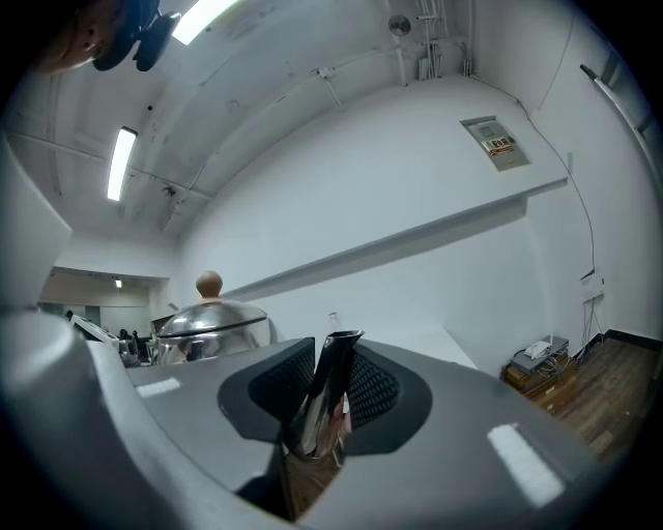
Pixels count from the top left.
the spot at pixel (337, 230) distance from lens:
43 inches
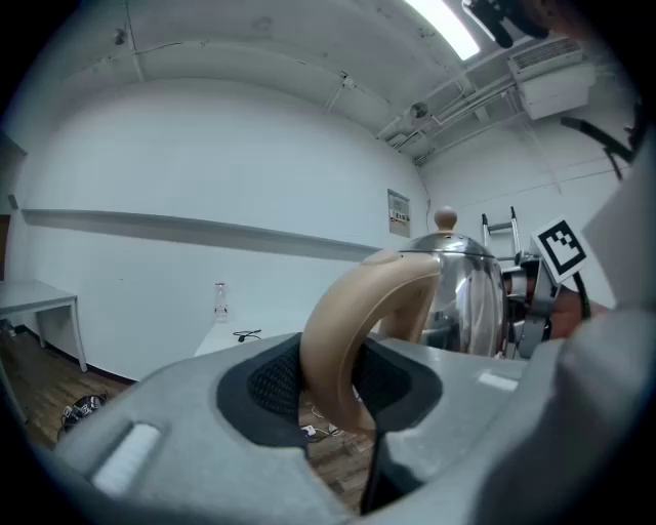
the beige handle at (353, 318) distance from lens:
3 inches
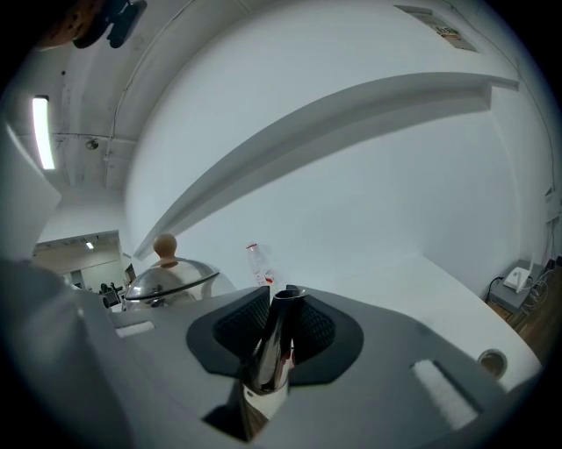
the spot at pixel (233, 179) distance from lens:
27 inches
